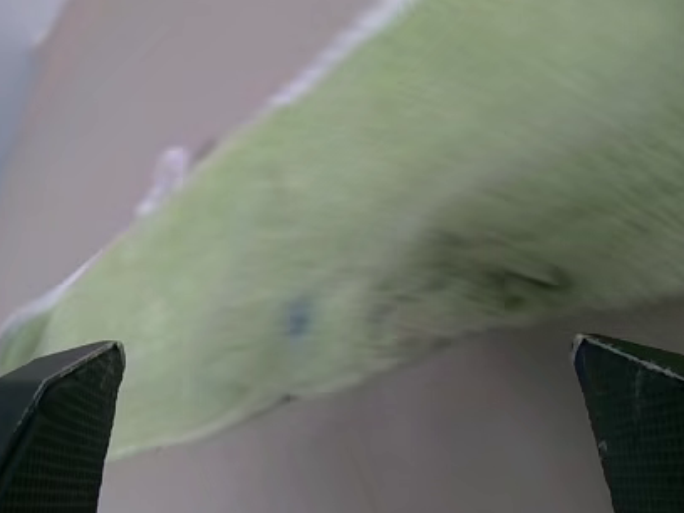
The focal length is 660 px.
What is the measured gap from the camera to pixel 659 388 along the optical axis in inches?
3.21

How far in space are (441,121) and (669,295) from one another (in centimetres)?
7.2

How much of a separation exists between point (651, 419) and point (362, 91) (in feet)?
0.434

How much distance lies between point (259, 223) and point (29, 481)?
0.151 m

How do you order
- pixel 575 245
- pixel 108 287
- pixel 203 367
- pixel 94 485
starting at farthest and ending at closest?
pixel 108 287, pixel 203 367, pixel 575 245, pixel 94 485

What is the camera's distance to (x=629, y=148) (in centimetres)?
12.4

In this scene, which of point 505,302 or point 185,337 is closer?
point 505,302

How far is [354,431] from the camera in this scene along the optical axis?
15.4cm

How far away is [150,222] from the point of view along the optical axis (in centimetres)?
27.9

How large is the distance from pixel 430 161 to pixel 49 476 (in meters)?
0.117

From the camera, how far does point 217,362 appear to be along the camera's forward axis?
207mm

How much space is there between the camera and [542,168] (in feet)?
0.450

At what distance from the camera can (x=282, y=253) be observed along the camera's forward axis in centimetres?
19.6

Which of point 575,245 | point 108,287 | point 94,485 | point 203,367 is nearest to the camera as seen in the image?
point 94,485

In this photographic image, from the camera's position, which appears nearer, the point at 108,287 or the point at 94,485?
the point at 94,485

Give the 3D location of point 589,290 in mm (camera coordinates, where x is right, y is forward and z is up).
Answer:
(43, 119, -6)

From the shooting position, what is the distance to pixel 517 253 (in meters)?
0.133

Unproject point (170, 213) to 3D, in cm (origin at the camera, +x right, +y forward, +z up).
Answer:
(-7.0, 26.6, 1.7)

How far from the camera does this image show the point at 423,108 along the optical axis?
0.170m

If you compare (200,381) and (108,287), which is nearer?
(200,381)

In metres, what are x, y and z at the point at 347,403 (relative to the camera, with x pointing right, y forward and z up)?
(0.001, 0.160, -0.036)
